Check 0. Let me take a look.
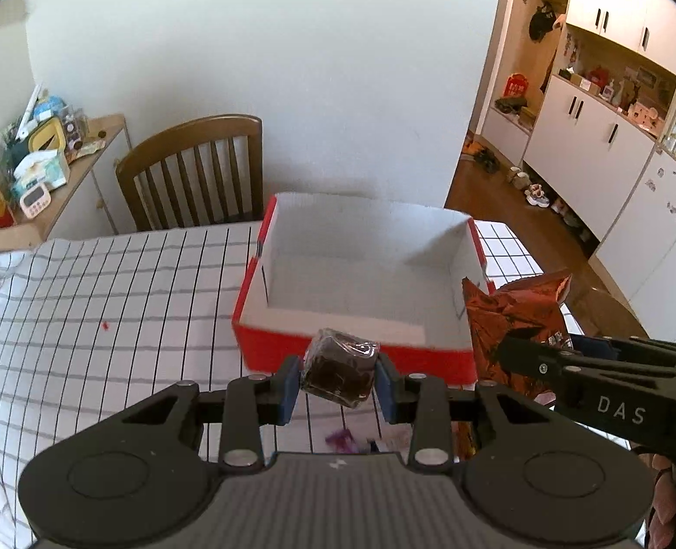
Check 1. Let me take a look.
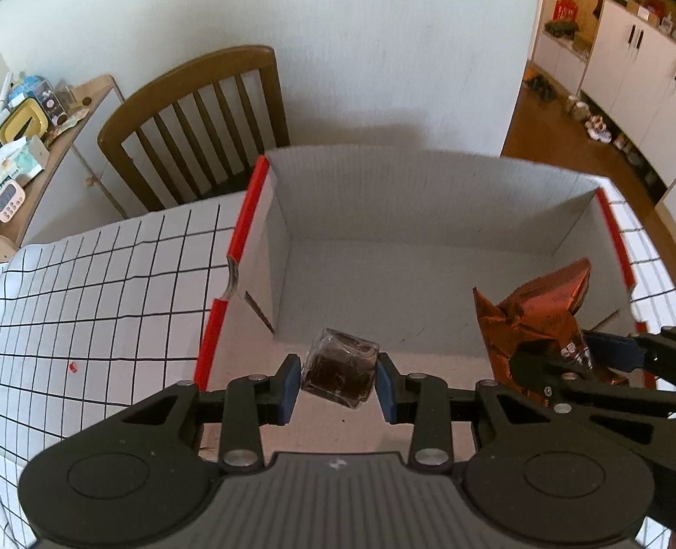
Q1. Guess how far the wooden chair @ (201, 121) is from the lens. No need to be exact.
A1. 69 centimeters

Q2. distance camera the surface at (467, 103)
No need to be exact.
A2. 93 centimeters

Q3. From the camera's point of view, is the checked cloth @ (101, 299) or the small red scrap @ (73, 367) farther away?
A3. the checked cloth

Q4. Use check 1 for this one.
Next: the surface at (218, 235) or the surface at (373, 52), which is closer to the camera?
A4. the surface at (218, 235)

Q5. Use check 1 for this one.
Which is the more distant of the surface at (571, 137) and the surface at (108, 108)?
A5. the surface at (571, 137)

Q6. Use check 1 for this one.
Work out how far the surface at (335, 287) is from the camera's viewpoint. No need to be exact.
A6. 29 centimeters

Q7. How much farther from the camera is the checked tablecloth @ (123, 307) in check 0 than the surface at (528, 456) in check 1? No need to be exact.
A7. 35 centimeters

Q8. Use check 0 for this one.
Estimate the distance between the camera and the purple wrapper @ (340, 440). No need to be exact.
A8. 31 centimeters

